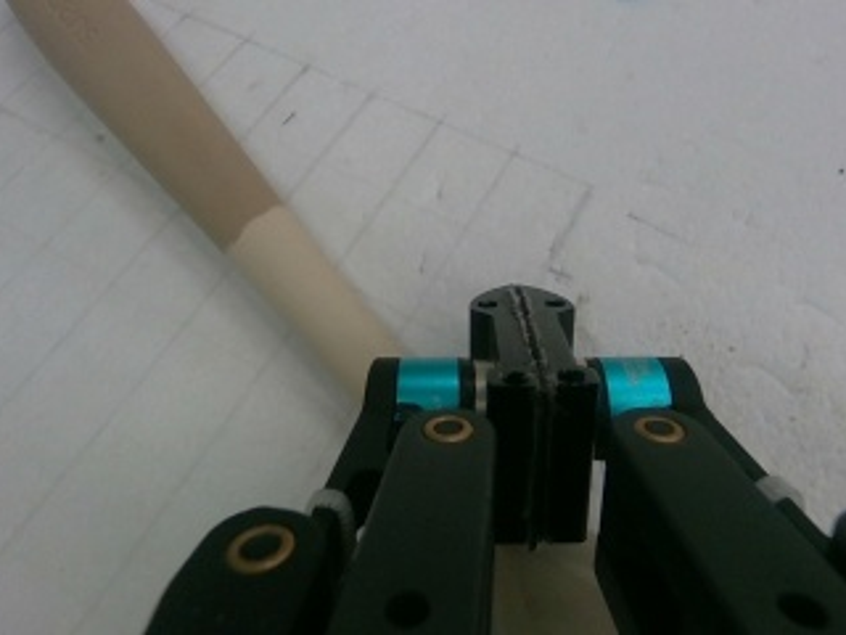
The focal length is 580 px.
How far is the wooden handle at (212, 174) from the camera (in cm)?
13.3
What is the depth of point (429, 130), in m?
0.137
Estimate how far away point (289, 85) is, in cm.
14.3
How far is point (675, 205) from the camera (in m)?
0.129
